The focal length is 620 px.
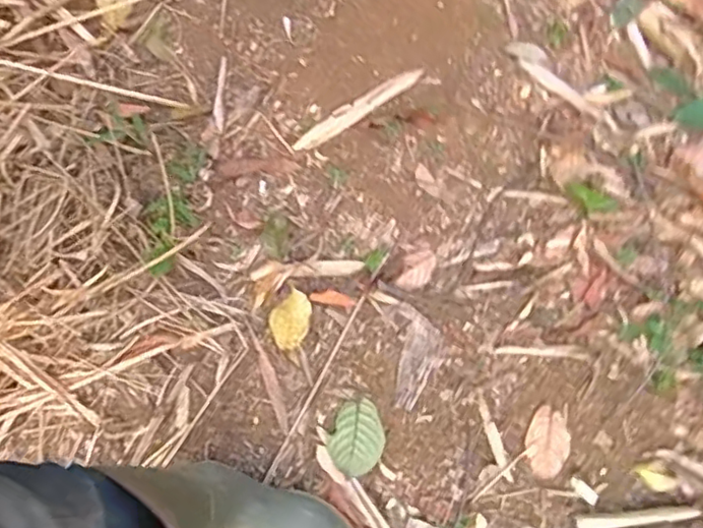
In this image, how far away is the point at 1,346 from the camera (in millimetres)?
953

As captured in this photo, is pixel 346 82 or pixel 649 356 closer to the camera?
pixel 649 356

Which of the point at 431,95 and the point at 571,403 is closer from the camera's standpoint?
the point at 571,403

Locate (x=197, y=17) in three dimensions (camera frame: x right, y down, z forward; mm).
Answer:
(-296, -477, 1189)

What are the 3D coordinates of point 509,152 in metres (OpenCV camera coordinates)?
(0.266, -0.188, 1.014)

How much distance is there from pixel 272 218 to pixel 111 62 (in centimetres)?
45.8

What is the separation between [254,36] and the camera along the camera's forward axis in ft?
3.817

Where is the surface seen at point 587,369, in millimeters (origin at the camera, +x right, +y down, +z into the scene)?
(348, 153, 907)

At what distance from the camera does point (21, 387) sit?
0.966 metres

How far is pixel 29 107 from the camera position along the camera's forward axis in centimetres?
112.6

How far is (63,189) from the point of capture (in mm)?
1070

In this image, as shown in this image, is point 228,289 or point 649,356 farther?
point 228,289

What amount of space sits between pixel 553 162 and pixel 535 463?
479mm

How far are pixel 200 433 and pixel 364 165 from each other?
0.489 m

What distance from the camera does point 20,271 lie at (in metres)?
1.016

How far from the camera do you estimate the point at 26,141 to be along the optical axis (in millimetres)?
1129

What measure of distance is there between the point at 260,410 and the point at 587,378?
48.3 centimetres

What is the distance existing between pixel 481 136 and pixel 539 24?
26.2 cm

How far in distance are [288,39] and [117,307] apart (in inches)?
22.17

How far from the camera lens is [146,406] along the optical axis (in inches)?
37.95

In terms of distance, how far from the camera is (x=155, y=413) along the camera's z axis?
0.960 metres
